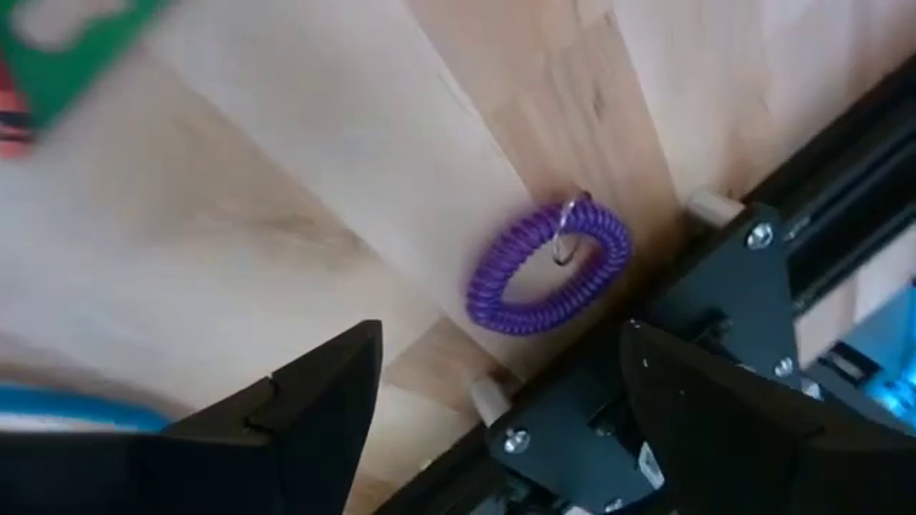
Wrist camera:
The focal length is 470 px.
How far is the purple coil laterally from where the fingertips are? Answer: 0.014 meters to the right
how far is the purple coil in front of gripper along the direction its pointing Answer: 0.043 meters
